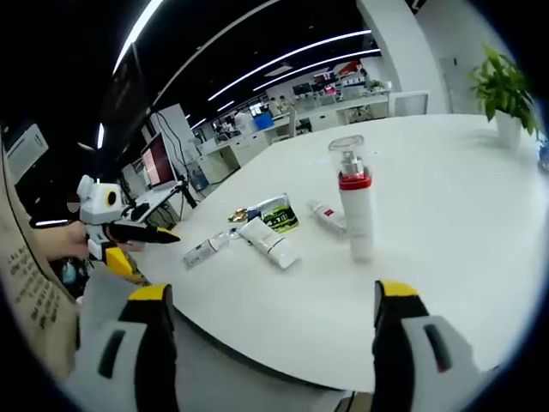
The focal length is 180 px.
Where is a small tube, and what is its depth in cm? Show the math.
Pixel: (269, 242)
Edges: (262, 252), (277, 233)
Apparent span = sqrt((277 - 262)^2 + (252 - 233)^2) = 24 px
Real span ≈ 4.4 cm
Depth = focal length * real span / apparent span = 180 * 4.4 / 24 = 33.0 cm
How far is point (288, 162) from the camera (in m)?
0.748
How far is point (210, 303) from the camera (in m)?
0.268
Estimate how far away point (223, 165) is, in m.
4.004
